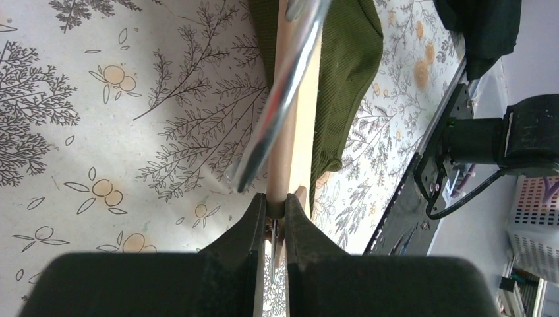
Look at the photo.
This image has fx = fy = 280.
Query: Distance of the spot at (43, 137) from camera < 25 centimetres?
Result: Yep.
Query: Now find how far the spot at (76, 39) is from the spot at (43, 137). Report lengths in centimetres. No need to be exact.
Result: About 5 centimetres.
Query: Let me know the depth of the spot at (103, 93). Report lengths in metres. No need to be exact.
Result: About 0.15 metres.
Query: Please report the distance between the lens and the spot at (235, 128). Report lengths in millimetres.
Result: About 200 millimetres.
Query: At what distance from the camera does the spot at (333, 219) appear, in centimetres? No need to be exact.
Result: About 27 centimetres.
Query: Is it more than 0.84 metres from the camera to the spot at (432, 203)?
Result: Nope.
